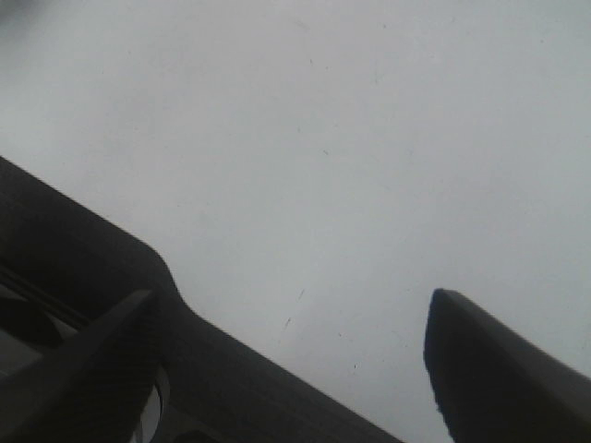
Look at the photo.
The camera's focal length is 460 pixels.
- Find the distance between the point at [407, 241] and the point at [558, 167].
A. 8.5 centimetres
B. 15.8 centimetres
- B
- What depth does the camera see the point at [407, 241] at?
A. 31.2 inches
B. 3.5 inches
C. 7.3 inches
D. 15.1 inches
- D
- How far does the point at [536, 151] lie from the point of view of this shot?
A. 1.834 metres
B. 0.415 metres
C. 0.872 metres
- B
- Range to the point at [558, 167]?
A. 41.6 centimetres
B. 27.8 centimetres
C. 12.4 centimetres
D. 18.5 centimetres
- A
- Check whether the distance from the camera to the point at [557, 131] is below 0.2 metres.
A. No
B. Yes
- A
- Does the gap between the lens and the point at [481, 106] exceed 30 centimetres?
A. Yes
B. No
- A
